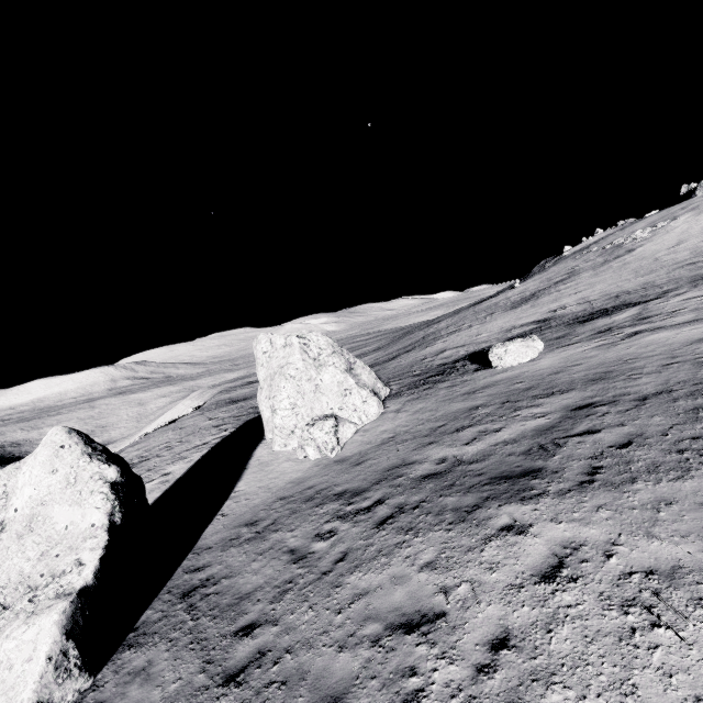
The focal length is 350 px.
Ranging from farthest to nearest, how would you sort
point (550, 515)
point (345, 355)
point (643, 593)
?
point (345, 355) → point (550, 515) → point (643, 593)

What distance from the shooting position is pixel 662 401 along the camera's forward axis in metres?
9.40

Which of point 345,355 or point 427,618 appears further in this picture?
point 345,355

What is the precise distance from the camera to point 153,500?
20.2 metres

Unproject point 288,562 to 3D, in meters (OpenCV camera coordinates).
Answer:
(-1.64, 5.49, 9.12)

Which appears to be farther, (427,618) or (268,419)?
(268,419)

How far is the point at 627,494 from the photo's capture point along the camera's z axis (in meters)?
6.45

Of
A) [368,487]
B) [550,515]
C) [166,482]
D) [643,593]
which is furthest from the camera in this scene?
[166,482]

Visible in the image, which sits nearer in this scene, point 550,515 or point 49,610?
point 550,515

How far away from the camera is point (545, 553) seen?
5906 mm

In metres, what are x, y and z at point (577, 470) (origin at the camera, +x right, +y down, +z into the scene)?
(4.89, 2.58, 7.62)

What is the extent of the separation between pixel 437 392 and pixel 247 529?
1076 cm

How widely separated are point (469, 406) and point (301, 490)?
735cm

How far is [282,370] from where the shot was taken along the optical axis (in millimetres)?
16484

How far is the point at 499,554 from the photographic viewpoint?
6.25 meters

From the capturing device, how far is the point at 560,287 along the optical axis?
1519 inches

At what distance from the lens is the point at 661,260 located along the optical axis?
106ft

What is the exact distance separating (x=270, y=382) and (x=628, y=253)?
146ft

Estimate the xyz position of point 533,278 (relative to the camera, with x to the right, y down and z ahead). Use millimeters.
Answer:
(29528, -11865, 57094)

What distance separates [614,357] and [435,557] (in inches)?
475

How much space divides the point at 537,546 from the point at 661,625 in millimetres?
1821

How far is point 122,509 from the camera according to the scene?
34.4 feet

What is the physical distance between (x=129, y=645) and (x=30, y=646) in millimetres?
2093
